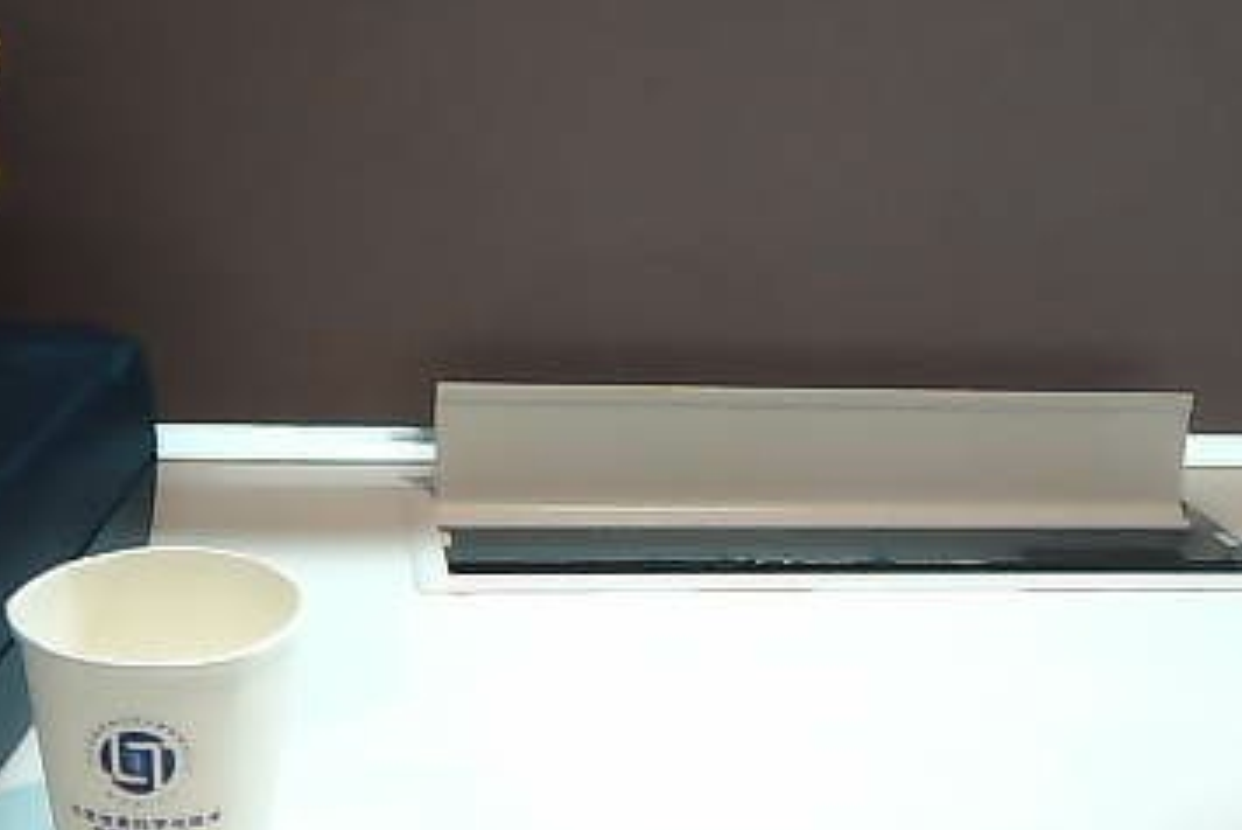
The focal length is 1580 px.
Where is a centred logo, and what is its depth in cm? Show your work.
Location: (138, 758)
Opposite edges: (92, 758), (187, 758)
Size in pixels = 187 - 92 = 95 px
True size ≈ 2.3 cm
Distance from the camera = focal length × true size / size in pixels = 1580 × 2.3 / 95 = 38.3 cm
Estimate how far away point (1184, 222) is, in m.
0.775
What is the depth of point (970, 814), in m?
0.497
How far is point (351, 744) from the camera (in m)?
0.516
